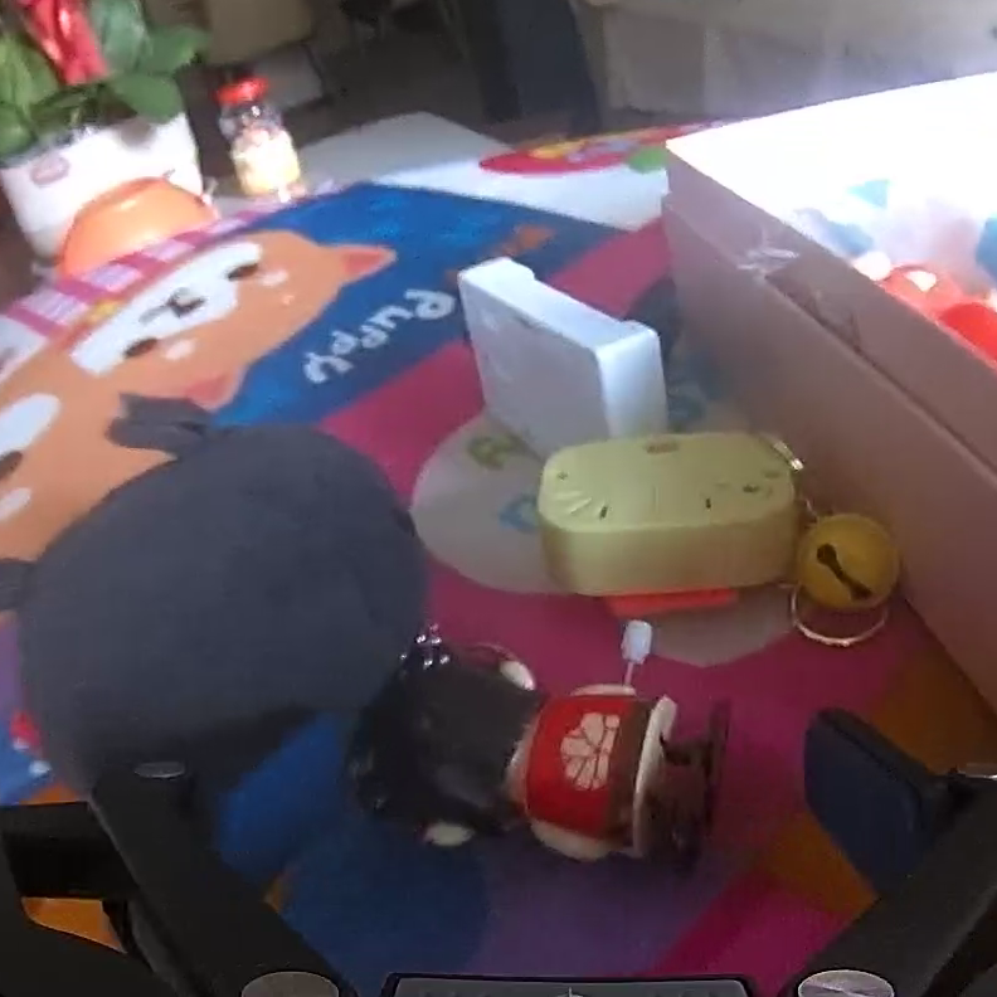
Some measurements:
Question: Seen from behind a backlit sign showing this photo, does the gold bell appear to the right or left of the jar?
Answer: left

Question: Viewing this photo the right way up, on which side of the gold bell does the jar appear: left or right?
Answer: left

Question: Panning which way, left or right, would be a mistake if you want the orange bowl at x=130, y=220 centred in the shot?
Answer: right

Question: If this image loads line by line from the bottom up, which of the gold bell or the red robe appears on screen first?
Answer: the red robe

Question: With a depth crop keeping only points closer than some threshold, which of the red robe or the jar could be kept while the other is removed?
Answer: the red robe

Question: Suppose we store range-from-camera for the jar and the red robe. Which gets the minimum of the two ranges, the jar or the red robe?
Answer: the red robe

